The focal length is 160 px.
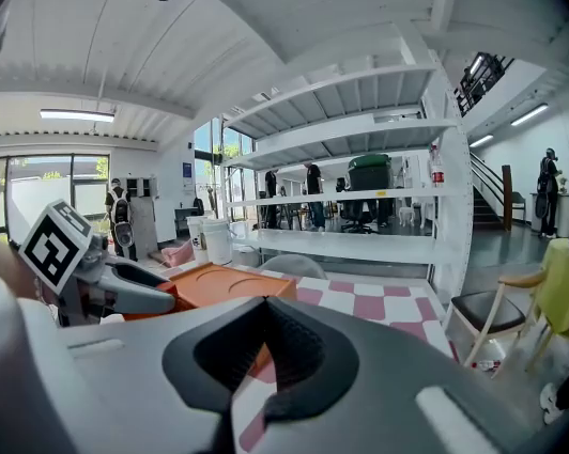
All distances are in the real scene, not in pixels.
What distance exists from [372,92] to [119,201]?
11.877 feet

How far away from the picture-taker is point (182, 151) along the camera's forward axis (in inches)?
151.41

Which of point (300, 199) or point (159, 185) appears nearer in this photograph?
point (300, 199)

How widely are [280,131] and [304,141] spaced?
85.7 cm

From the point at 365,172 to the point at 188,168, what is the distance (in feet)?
15.792

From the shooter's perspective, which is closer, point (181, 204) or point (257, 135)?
point (257, 135)

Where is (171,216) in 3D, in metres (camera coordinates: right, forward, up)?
(-2.757, 3.390, 0.240)

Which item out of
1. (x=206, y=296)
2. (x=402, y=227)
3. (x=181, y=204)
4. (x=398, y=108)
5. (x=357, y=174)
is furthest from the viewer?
(x=181, y=204)

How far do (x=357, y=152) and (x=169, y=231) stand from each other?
4084mm

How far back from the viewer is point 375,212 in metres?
2.437

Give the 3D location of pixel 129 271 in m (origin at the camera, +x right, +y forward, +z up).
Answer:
(-0.211, 0.162, -0.066)

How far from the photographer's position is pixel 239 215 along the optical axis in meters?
6.387

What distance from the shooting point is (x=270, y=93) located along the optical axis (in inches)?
182.80

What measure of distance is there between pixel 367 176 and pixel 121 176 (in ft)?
14.992

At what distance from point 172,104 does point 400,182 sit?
7.240 m

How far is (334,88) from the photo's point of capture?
0.971 metres

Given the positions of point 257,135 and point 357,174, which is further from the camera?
point 257,135

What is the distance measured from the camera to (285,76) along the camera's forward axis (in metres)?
1.533

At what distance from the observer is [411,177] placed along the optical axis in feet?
12.957

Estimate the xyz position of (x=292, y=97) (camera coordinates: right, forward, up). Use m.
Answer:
(0.086, 1.060, 1.017)

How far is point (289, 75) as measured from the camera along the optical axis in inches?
59.66

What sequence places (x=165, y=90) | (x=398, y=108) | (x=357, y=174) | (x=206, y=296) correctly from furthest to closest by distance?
(x=165, y=90) → (x=398, y=108) → (x=357, y=174) → (x=206, y=296)

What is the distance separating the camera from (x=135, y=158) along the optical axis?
2711mm
